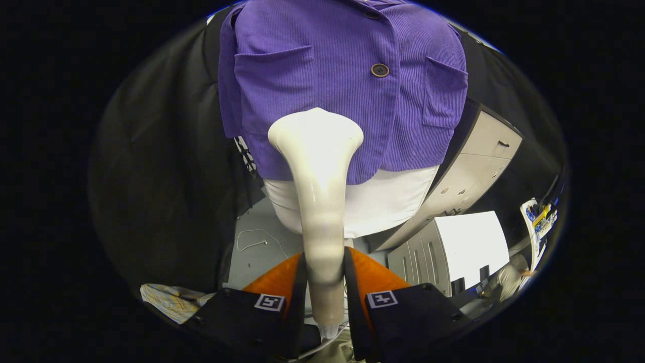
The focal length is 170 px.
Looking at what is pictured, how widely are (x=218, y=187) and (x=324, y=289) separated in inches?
41.55

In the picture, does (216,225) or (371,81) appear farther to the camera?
(216,225)

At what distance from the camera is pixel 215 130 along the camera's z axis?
0.767 metres

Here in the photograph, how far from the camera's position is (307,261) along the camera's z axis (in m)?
0.117

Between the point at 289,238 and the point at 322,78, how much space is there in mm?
1309

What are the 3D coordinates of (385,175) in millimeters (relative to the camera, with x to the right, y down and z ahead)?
(113, -12, 284)

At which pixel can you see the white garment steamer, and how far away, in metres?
(318,201), 0.130 metres

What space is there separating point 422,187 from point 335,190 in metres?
0.272

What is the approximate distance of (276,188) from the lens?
0.974 feet

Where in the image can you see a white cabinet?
(479, 156)

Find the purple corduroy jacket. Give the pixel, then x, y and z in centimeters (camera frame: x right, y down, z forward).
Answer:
(342, 75), at (2.4, -15.3, 16.6)

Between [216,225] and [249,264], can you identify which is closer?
[216,225]

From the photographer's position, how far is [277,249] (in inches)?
46.20

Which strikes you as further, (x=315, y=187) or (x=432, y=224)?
(x=432, y=224)

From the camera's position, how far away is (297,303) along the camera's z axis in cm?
6.3

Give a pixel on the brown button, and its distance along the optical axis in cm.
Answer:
(380, 70), 15.4 cm

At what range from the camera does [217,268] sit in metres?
0.847

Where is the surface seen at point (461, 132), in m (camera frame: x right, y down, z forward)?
(0.331, -0.141, 0.274)

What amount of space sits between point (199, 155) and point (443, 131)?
0.993 m

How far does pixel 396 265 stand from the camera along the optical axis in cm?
81.5

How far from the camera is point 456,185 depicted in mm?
443
